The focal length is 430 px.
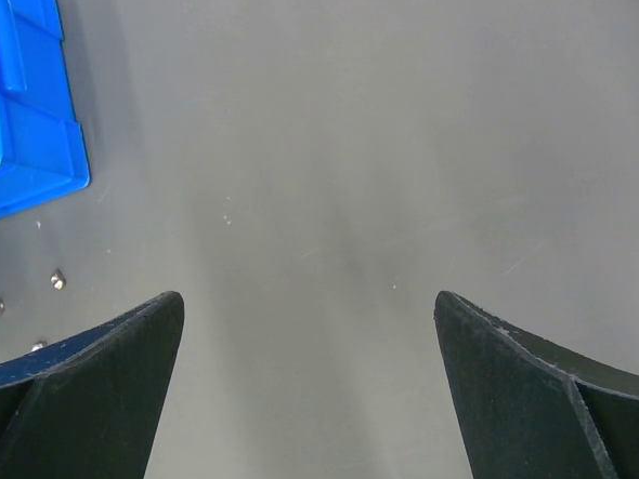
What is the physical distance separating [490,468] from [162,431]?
0.955ft

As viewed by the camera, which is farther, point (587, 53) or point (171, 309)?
point (587, 53)

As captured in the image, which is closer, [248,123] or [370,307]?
[370,307]

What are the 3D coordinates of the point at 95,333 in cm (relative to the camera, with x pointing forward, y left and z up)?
(10.2, 5.4, -2.3)

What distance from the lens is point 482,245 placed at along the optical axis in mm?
274

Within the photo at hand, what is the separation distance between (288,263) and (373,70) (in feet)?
0.488

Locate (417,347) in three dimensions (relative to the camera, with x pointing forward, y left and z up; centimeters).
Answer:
(28.1, -6.5, -7.2)

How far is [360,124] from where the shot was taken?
299 mm

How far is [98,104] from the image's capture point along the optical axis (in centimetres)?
35.7

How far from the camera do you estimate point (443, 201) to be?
0.281m

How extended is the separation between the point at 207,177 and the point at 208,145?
0.025 metres

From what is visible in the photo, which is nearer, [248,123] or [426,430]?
[426,430]

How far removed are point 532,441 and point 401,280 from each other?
20.4 centimetres

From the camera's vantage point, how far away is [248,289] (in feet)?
1.027

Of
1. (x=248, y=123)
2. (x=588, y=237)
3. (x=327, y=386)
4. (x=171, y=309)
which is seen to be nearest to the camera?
(x=171, y=309)

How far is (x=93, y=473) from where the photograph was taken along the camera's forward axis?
9.1 centimetres

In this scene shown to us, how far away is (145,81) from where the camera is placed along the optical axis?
0.346m

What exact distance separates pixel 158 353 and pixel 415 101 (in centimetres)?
23.7

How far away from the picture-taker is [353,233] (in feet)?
0.969

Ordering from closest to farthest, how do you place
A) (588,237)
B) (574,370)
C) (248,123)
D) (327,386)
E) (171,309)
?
(574,370) → (171,309) → (588,237) → (327,386) → (248,123)

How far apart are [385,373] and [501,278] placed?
9.9 centimetres

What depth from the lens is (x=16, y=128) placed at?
0.961 ft

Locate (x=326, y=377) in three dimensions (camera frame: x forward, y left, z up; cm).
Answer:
(29.5, -0.5, -9.7)
